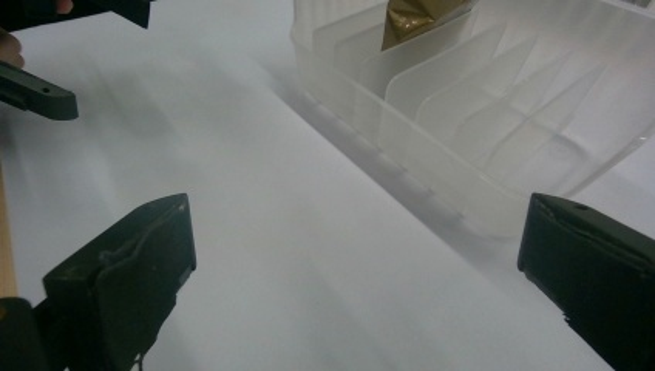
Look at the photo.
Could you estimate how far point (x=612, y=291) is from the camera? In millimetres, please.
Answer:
64 mm
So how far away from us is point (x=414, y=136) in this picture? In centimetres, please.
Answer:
20.2 cm
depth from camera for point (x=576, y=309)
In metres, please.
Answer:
0.071 m
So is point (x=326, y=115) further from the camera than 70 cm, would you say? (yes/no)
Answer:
no
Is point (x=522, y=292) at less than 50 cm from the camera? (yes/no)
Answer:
yes
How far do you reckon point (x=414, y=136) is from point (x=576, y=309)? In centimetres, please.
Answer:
14.2 cm
